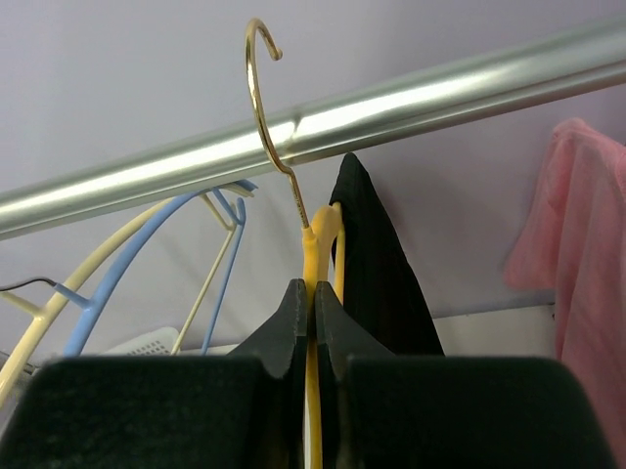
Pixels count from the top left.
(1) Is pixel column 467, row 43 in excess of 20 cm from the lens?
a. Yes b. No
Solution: a.
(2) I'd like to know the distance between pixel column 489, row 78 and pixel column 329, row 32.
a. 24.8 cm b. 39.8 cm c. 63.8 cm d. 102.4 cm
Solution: a.
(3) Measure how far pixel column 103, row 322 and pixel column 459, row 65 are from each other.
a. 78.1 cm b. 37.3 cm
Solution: a.
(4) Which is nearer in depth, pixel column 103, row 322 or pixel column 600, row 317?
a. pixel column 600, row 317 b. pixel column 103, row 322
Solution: a.
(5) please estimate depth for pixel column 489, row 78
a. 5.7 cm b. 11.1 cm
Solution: b.
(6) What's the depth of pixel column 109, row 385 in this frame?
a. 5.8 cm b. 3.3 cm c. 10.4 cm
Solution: b.
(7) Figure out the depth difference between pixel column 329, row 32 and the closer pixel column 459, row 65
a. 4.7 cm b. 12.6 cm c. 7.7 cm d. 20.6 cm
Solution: d.
